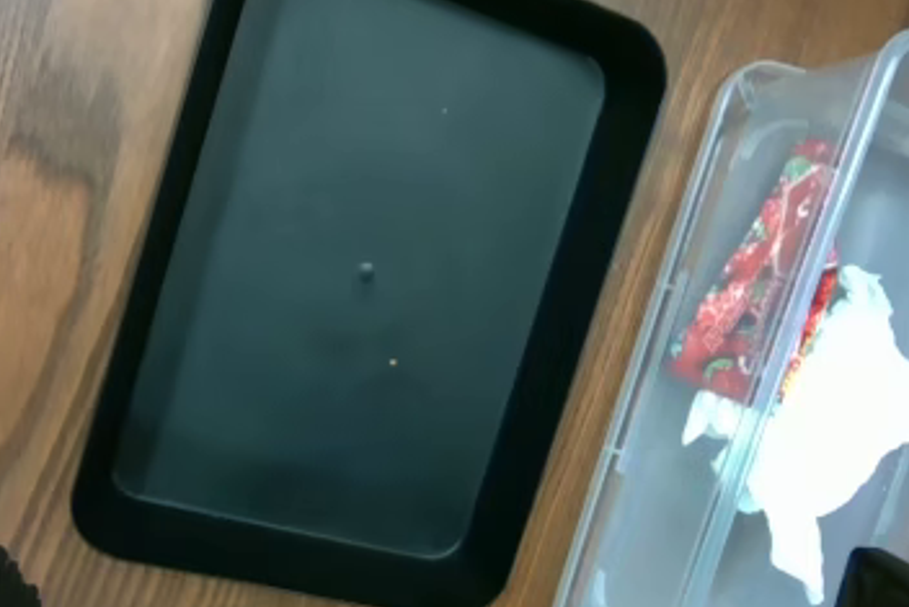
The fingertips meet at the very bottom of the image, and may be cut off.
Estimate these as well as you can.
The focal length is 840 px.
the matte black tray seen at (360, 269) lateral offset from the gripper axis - left by 3.5 cm
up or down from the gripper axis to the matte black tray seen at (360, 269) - down
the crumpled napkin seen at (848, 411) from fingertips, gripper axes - right by 20.3 cm, down by 16.2 cm, forward by 27.6 cm
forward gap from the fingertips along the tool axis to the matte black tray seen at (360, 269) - 27.4 cm
